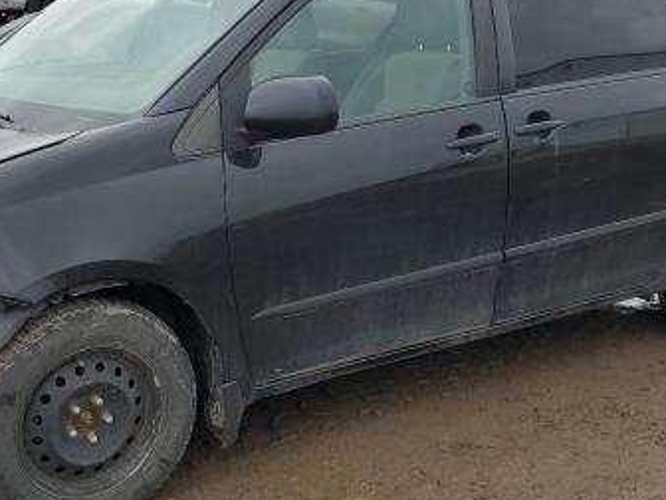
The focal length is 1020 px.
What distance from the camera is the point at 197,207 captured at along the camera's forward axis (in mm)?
3181

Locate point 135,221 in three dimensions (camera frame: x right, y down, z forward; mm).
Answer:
(-598, -88, 3054)

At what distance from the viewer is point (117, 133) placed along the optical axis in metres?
3.13

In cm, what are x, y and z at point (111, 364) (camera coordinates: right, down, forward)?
(-69, 36, 313)

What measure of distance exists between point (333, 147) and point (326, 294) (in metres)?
0.50

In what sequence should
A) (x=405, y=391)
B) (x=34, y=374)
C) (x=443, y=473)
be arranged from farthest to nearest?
(x=405, y=391)
(x=443, y=473)
(x=34, y=374)

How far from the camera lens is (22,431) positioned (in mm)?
2968

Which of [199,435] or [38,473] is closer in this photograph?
[38,473]

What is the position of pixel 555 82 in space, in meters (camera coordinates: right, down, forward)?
(0.86, -0.65, 4.11)

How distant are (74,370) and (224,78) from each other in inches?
41.4

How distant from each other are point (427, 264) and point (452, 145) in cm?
44

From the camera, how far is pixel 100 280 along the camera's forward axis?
303cm

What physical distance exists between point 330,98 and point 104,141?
731 mm

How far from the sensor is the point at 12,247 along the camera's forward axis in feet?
9.36

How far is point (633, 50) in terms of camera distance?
4437mm

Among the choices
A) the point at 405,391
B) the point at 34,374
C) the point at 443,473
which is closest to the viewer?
the point at 34,374

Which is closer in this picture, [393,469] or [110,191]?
[110,191]

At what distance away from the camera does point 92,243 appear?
117 inches

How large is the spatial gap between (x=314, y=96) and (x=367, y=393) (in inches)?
61.6

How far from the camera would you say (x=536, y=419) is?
4.16 meters

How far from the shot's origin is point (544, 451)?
3.88 metres

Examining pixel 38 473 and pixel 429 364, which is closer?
pixel 38 473

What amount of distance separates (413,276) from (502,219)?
46cm
